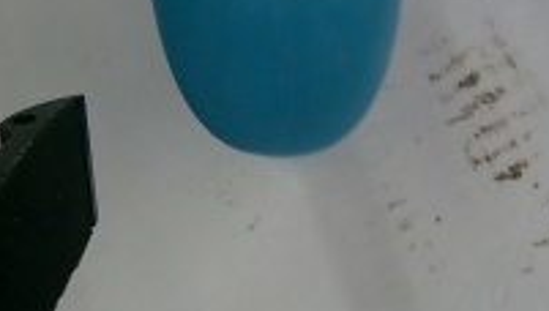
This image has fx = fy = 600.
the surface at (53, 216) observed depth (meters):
0.090
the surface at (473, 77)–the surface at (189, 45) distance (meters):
0.191
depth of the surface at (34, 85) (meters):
0.276
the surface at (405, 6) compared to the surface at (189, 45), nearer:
surface at (189, 45)
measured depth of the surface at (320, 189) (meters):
0.274
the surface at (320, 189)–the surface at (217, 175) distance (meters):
0.048
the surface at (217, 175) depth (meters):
0.275
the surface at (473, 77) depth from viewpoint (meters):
0.272
